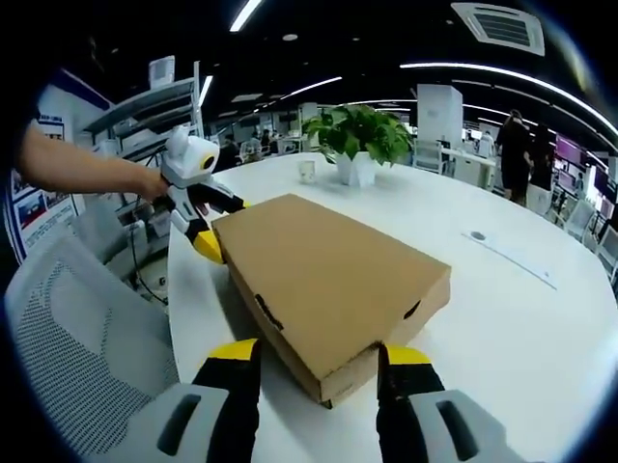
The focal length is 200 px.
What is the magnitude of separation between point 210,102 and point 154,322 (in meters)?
6.202

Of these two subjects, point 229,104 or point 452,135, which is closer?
point 452,135

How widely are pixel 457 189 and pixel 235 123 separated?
6577 mm

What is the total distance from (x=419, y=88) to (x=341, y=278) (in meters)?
6.059

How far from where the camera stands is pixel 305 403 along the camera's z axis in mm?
152

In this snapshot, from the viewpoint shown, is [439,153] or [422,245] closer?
[422,245]

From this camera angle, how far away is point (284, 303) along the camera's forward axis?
14.0cm

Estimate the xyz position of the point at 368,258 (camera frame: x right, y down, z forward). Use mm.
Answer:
(43, 9, 168)

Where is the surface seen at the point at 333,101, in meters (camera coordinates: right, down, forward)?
(0.500, -4.612, 5.196)

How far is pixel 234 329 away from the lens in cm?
23.0

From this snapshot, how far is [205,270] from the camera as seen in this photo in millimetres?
339

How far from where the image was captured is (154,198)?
0.234m

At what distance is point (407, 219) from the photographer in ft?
1.498

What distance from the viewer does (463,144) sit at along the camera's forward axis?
3650 mm

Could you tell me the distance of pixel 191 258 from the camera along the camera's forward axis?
374 millimetres

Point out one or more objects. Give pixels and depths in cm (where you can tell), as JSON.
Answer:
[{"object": "box", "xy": [333, 275], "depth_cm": 15.5}, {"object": "grey mesh chair", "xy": [77, 328]}, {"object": "potted plant", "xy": [358, 136], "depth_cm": 55.3}]

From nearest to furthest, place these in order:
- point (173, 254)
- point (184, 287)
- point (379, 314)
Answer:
1. point (379, 314)
2. point (184, 287)
3. point (173, 254)

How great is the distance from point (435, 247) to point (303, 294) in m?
0.323
